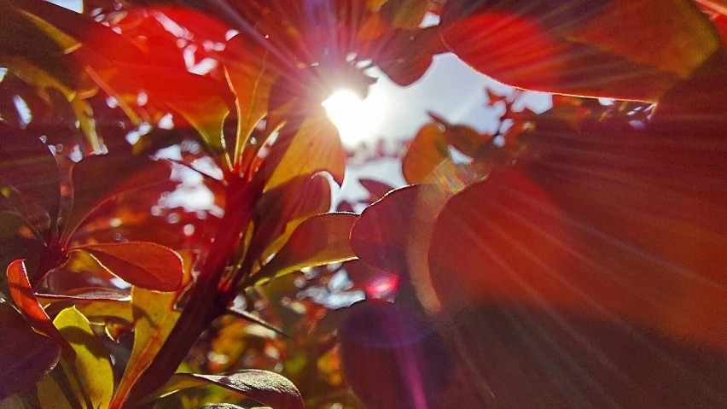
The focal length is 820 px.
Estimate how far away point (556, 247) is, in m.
0.100
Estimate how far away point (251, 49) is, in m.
0.136
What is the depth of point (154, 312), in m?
0.150
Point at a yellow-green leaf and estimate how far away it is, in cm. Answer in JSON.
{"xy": [313, 245], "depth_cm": 13.7}
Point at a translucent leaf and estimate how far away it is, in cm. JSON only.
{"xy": [248, 85], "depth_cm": 14.1}
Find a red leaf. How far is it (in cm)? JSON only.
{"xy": [140, 264], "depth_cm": 14.2}
